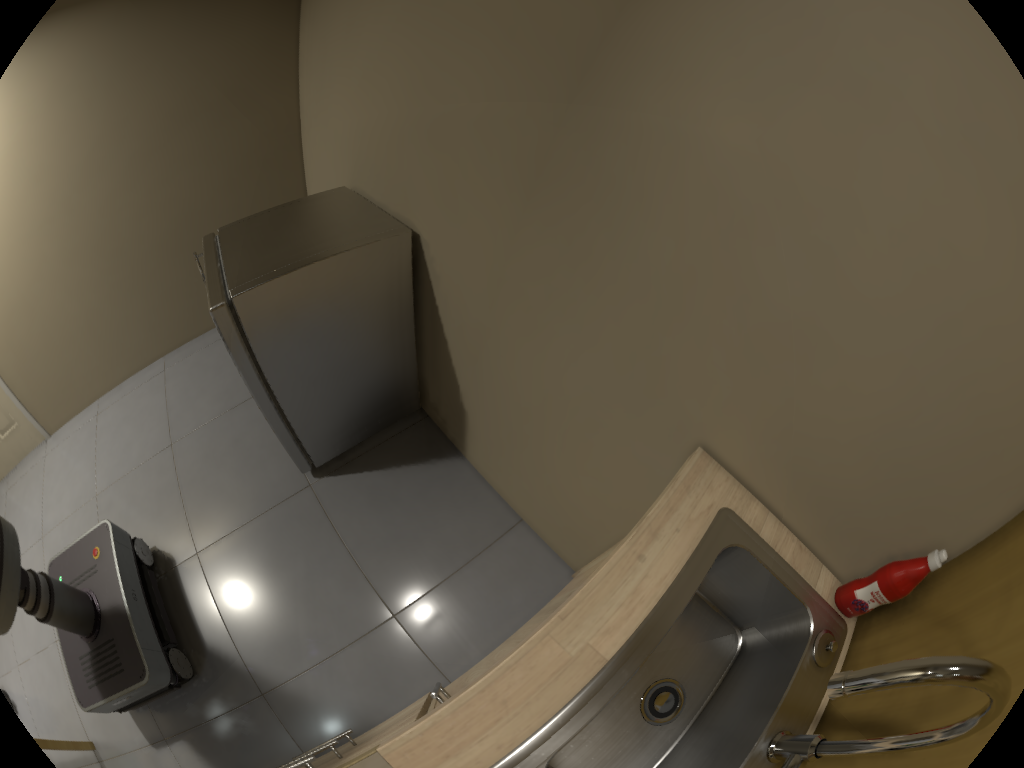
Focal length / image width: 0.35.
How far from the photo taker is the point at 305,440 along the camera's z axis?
1.110 meters

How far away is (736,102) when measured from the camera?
0.272 meters

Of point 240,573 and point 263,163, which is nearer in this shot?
point 240,573

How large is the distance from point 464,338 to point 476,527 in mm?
698

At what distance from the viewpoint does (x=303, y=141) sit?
1.378 metres

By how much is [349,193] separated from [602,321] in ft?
3.440

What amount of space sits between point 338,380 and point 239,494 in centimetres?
72.1

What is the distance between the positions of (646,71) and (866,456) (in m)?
0.604

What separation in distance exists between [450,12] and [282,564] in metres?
1.678

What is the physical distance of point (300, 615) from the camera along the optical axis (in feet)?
2.945

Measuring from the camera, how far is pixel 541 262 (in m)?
0.650

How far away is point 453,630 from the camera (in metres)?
0.980

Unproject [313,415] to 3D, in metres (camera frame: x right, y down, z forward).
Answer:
(-0.663, 0.105, 1.073)

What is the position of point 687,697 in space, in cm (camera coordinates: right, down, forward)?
(30.3, 54.1, 39.8)

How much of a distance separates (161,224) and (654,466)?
2.332 meters

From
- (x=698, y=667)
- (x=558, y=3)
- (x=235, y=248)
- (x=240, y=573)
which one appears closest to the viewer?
(x=558, y=3)

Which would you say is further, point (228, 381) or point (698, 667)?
point (228, 381)

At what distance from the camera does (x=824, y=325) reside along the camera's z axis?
0.322 meters

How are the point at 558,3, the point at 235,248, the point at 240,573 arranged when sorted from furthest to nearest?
1. the point at 240,573
2. the point at 235,248
3. the point at 558,3

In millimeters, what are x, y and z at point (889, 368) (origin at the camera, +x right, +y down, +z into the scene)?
(461, -19, 264)

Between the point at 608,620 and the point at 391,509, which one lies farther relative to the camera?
the point at 391,509

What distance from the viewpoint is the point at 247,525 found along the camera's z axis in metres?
1.052

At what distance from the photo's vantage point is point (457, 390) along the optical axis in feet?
3.903
